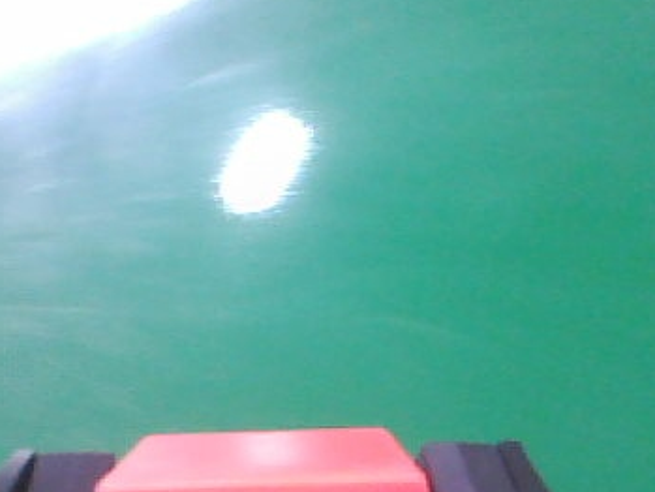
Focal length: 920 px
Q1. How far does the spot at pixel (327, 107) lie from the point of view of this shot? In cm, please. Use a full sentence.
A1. The spot at pixel (327, 107) has a depth from the camera of 34.1 cm.

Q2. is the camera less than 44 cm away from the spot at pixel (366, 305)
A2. Yep

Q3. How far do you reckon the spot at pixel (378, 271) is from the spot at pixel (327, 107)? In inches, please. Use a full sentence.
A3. The spot at pixel (327, 107) lies at a distance from the spot at pixel (378, 271) of about 2.5 in.

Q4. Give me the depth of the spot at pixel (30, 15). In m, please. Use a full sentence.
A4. The camera sees the spot at pixel (30, 15) at a depth of 0.344 m.

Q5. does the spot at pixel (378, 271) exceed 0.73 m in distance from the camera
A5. Nope

